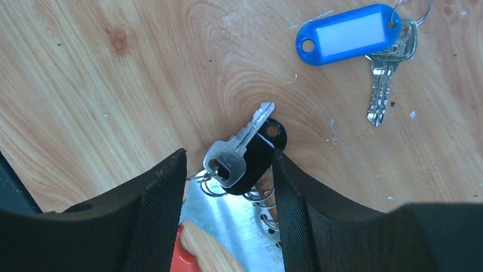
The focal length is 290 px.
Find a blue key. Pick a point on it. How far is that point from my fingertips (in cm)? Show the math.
Where the fingertips would meet: at (228, 156), depth ≈ 14.9 cm
Blue key: at (353, 33), depth ≈ 13.6 cm
Forward = object depth − fingertip depth = 13.6 − 14.9 = -1.3 cm
Right of the fingertips ≈ 6.0 cm
Down from the fingertips ≈ -6.0 cm
Total distance = √(forward² + right² + down²) = √((-1.3)² + 6.0² + (-6.0)²) = 8.6 cm
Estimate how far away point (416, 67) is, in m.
0.140
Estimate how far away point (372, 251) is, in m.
0.043
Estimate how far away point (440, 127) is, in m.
0.144
